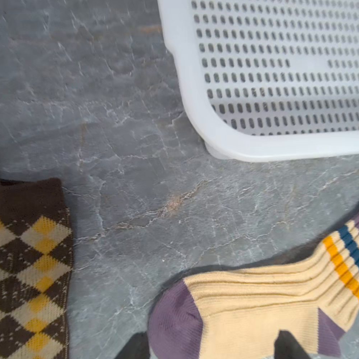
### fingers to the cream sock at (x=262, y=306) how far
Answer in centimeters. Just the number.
14.0

